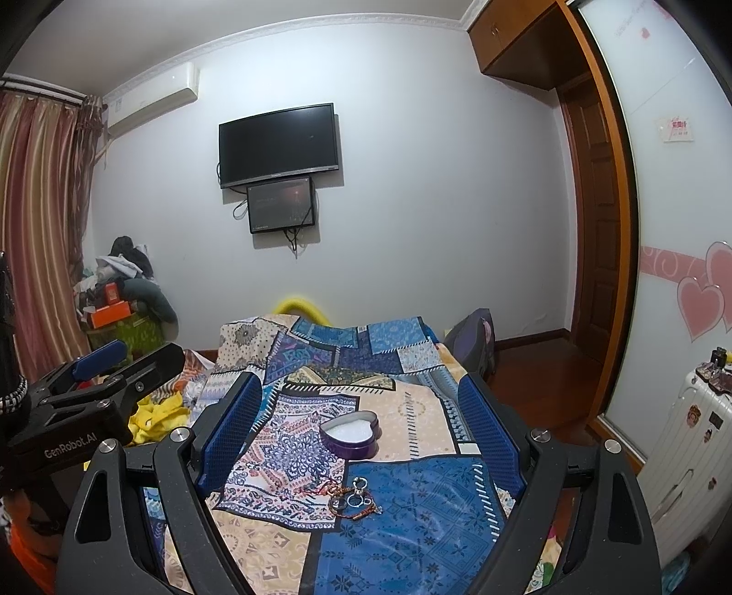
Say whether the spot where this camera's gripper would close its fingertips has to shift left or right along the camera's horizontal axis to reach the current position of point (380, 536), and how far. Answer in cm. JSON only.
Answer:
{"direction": "right", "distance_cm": 2.6}

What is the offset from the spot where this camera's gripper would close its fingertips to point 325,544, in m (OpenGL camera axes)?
(-0.036, -0.236, -0.102)

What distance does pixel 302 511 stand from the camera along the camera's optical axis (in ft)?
0.952

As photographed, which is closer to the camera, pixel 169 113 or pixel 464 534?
pixel 464 534

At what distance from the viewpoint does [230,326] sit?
0.941 m

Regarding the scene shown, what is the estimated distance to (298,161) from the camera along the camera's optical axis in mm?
1476

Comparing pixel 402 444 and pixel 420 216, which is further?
pixel 420 216

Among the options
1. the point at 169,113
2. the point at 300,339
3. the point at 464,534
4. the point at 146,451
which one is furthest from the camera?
the point at 169,113

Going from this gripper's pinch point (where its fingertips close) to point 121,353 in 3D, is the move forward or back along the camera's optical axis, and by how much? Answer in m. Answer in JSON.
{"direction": "forward", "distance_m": 0.048}

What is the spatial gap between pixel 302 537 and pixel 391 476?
151 mm

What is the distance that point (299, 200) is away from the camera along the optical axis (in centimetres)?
153.1

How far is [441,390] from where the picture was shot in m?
0.658

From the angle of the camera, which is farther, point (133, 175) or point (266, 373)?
point (133, 175)

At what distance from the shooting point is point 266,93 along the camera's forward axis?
140.6 centimetres

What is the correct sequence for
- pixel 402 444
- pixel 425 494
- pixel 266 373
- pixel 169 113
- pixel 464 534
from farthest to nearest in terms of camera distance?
pixel 169 113 → pixel 266 373 → pixel 402 444 → pixel 425 494 → pixel 464 534

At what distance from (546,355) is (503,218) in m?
1.041

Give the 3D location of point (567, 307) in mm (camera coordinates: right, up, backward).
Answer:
(1705, -36, -1820)

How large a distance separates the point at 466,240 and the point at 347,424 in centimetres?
154.2

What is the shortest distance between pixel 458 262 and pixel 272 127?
1438 millimetres

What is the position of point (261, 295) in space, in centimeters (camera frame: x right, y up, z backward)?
(-60.4, 4.5, -173.4)

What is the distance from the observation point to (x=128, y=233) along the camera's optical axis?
1.574 meters

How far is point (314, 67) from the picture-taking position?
1370 mm

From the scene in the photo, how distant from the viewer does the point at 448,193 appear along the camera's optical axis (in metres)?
1.610

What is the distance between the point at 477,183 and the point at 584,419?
5.078ft

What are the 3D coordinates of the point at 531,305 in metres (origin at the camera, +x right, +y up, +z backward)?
(1.304, -0.019, -1.821)

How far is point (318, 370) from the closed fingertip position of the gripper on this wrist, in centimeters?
53.9

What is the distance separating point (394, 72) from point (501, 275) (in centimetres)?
156.8
